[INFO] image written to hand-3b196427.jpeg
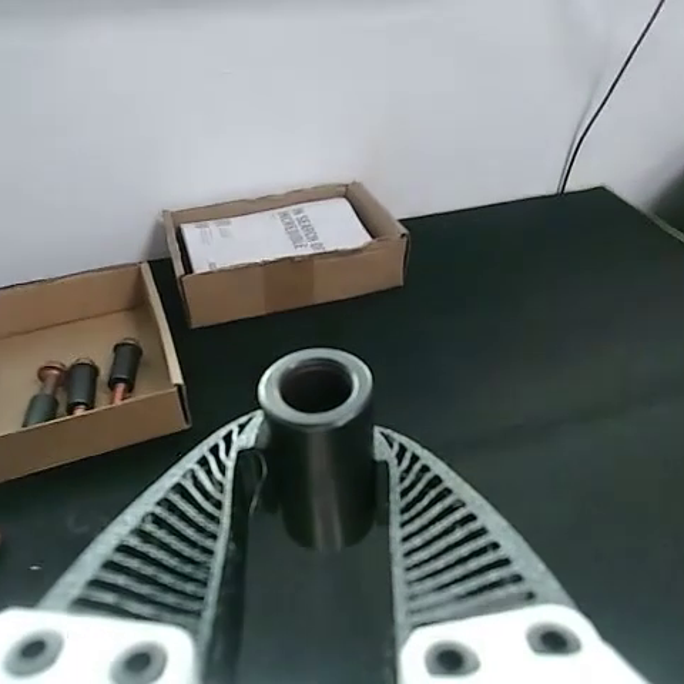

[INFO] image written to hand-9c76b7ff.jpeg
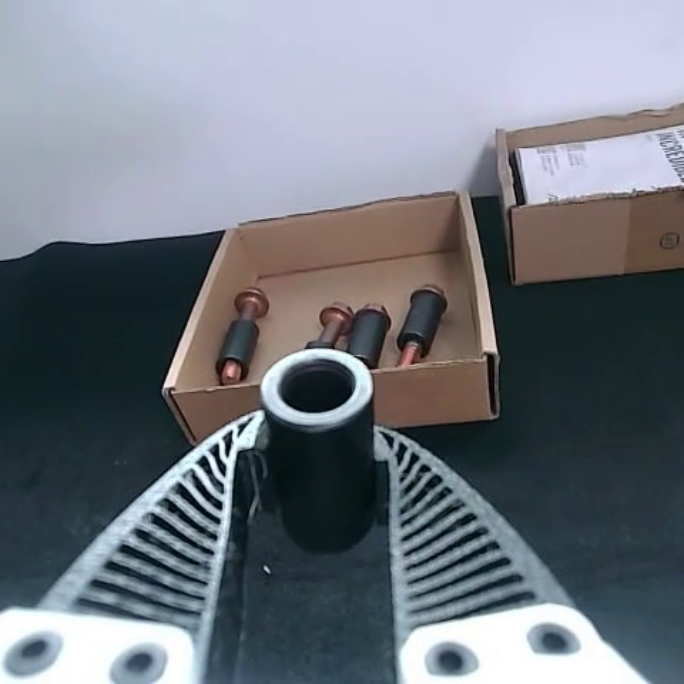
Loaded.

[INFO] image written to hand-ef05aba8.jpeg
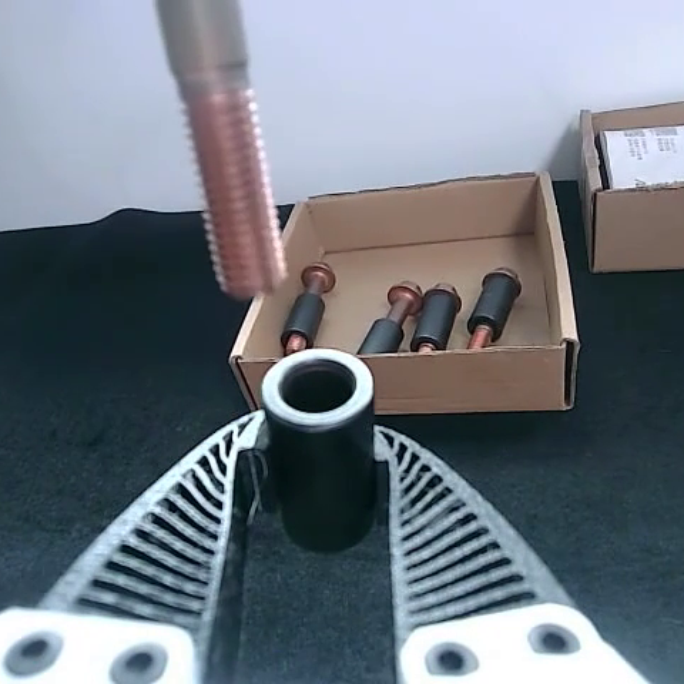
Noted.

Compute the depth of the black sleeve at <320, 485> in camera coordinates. 120 mm
